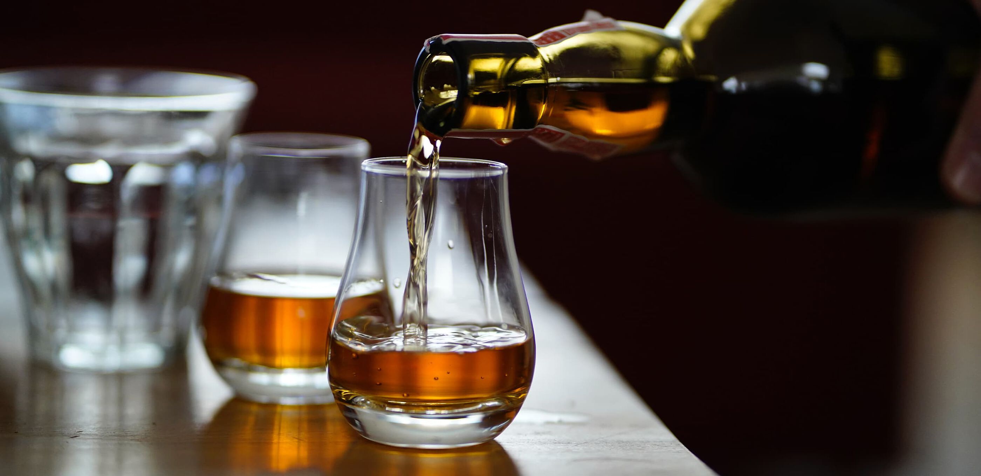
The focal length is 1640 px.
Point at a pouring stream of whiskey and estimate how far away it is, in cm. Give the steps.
Pixel: (418, 225)
Edges: (412, 347), (424, 106)
Span in pixels = √((424 - 412)² + (347 - 106)²) = 241 px
Physical span ≈ 7.5 cm
Depth = focal length · physical span / span in pixels = 1640 · 7.5 / 241 = 51.0 cm
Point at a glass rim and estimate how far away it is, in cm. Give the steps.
Pixel: (444, 167)
Edges: (361, 166), (506, 168)
Span in pixels = √((506 - 361)² + (168 - 166)²) = 145 px
Physical span ≈ 4.6 cm
Depth = focal length · physical span / span in pixels = 1640 · 4.6 / 145 = 52.0 cm
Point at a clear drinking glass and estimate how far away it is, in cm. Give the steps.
Pixel: (453, 322)
Edges: (426, 446), (443, 160)
Span in pixels = √((443 - 426)² + (446 - 160)²) = 287 px
Physical span ≈ 8.9 cm
Depth = focal length · physical span / span in pixels = 1640 · 8.9 / 287 = 50.9 cm
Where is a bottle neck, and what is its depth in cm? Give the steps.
Pixel: (559, 86)
Edges: (414, 86), (704, 90)
Span in pixels = √((704 - 414)² + (90 - 86)²) = 290 px
Physical span ≈ 9.9 cm
Depth = focal length · physical span / span in pixels = 1640 · 9.9 / 290 = 56.0 cm
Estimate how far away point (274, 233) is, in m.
0.569
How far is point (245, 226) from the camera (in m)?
0.572
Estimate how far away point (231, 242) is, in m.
0.576
